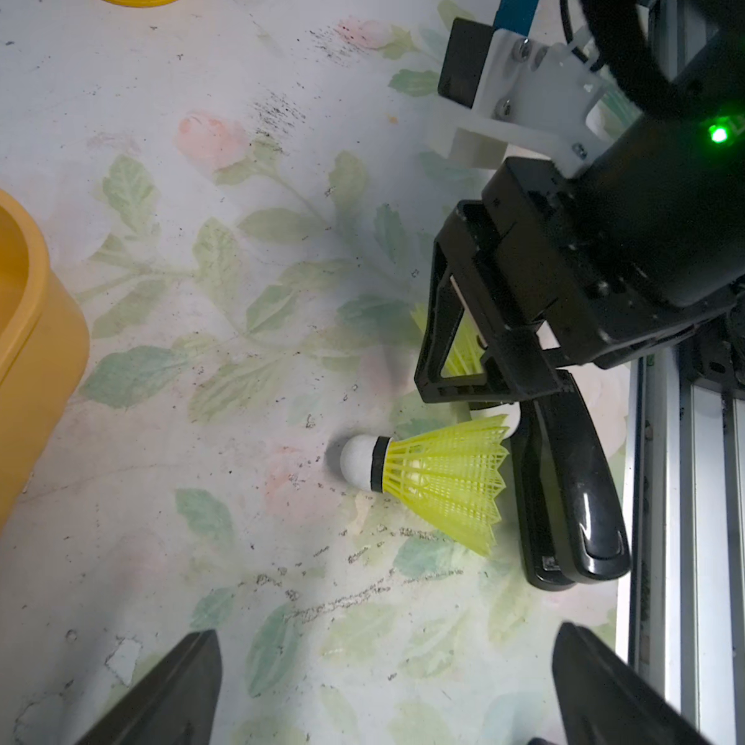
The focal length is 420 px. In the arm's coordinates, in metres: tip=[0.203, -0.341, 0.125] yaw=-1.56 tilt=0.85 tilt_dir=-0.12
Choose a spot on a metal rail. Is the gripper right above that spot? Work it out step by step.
Metal rail: at (706, 517)
Spot straight below the gripper: (351, 601)
Offset right in the image ≈ 0.206 m
Offset up in the image ≈ 0.039 m
Image right, in the arm's axes = (cos(yaw), sin(yaw)) = (cos(-1.56), sin(-1.56)) = (0.011, -1.000)
Image up, in the arm's axes = (-sin(yaw), cos(yaw)) = (1.000, 0.011)
Move = offset right × image right + offset up × image up = 0.206 × (0.011, -1.000) + 0.039 × (1.000, 0.011) = (0.041, -0.206) m
New position = tip + move = (0.203, -0.341) + (0.041, -0.206) = (0.244, -0.547) m
Distance to move = √(0.041² + (-0.206)²) = 0.210 m
Lined up (within 0.02 m)? 0.210 ≥ 0.02, so no
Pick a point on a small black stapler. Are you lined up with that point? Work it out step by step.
Small black stapler: at (570, 490)
Spot straight below the gripper: (351, 601)
Offset right in the image ≈ 0.097 m
Offset up in the image ≈ 0.045 m
Image right, in the arm's axes = (cos(yaw), sin(yaw)) = (cos(-1.56), sin(-1.56)) = (0.011, -1.000)
Image up, in the arm's axes = (-sin(yaw), cos(yaw)) = (1.000, 0.011)
Move = offset right × image right + offset up × image up = 0.097 × (0.011, -1.000) + 0.045 × (1.000, 0.011) = (0.046, -0.097) m
New position = tip + move = (0.203, -0.341) + (0.046, -0.097) = (0.249, -0.438) m
Distance to move = √(0.046² + (-0.097)²) = 0.107 m
Lined up (within 0.02 m)? 0.107 ≥ 0.02, so no
